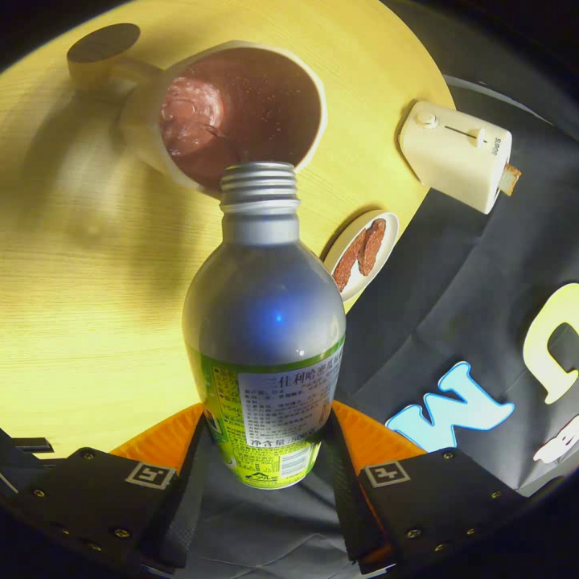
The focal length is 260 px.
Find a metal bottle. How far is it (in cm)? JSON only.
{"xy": [264, 306], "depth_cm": 7.7}
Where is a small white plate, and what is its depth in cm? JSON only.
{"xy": [360, 280], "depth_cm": 49.3}
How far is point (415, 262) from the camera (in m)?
0.61
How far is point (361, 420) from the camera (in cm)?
11.0
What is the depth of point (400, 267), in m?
0.64
